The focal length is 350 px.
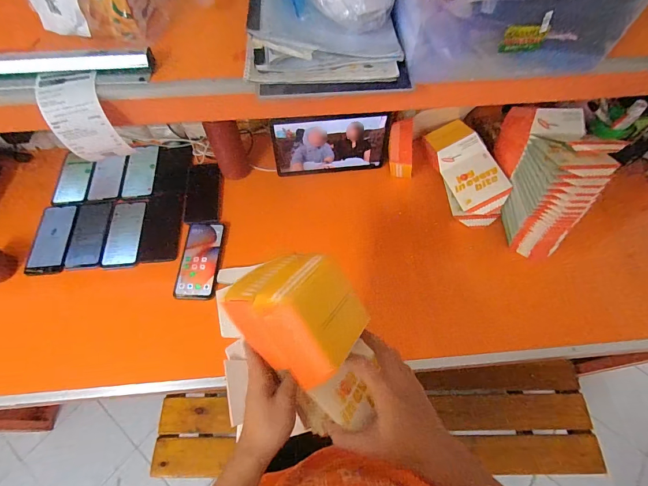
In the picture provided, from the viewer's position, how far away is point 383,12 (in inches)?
18.27

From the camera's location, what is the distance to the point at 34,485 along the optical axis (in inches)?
46.07

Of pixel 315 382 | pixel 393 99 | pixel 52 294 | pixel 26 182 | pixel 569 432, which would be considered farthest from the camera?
pixel 52 294

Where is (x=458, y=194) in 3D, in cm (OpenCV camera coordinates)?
(28.6, -10.3, 74.6)

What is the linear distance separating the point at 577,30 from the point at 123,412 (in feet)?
5.270

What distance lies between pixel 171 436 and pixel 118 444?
1.683 ft

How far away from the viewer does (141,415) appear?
4.196 ft

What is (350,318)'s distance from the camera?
0.388 metres

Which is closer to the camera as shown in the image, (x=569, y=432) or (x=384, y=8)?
(x=384, y=8)

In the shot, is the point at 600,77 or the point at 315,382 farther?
the point at 600,77

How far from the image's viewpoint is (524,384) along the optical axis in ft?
3.267

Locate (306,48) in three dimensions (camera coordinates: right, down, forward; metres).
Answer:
(-0.022, -0.253, 0.456)

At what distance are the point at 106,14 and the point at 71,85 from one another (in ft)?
0.355

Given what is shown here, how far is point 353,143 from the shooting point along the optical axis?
0.751m

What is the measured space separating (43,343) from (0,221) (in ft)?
1.565

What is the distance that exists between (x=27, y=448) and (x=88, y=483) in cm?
24.3

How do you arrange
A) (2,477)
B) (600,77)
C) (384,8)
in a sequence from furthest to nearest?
(2,477) → (600,77) → (384,8)

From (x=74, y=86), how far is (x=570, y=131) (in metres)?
0.807

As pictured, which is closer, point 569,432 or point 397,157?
point 397,157

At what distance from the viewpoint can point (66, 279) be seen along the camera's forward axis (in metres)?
1.091

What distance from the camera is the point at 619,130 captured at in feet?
2.395

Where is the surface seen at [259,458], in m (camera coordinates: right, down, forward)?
(-0.069, 0.231, 0.374)

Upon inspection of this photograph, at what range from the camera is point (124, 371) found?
122.6 centimetres
